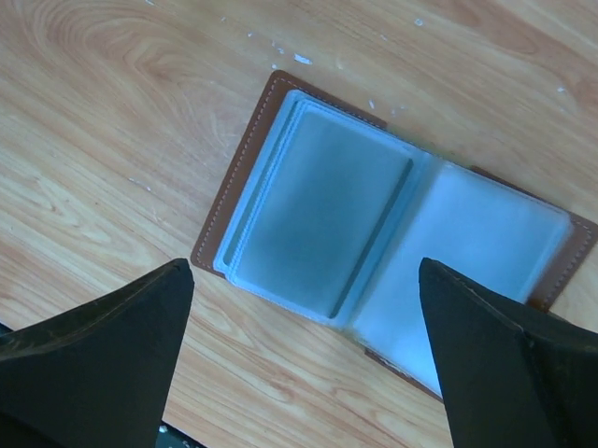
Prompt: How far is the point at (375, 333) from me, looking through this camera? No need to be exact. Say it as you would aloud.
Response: Eight inches

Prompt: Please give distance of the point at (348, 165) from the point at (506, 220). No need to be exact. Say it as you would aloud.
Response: Three inches

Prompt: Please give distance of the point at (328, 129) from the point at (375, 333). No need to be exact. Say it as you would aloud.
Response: Four inches

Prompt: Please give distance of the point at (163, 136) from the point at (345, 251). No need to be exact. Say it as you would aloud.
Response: Four inches

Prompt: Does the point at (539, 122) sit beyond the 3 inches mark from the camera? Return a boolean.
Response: True

